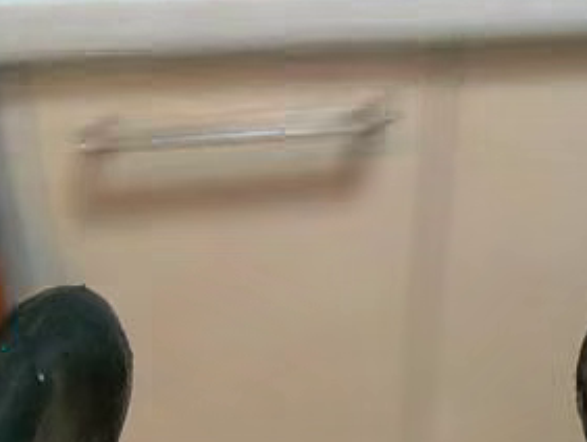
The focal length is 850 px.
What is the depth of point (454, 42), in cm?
54.9
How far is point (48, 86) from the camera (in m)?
0.509
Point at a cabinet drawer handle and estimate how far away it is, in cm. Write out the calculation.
Location: (356, 126)
Opposite edges: (77, 142), (397, 120)
Apparent size = √((397 − 77)² + (142 − 120)²) = 321 px
Actual size ≈ 20.9 cm
Distance from the camera = focal length × actual size ÷ apparent size = 850 × 20.9 ÷ 321 = 55.3 cm
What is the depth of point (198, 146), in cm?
54.9
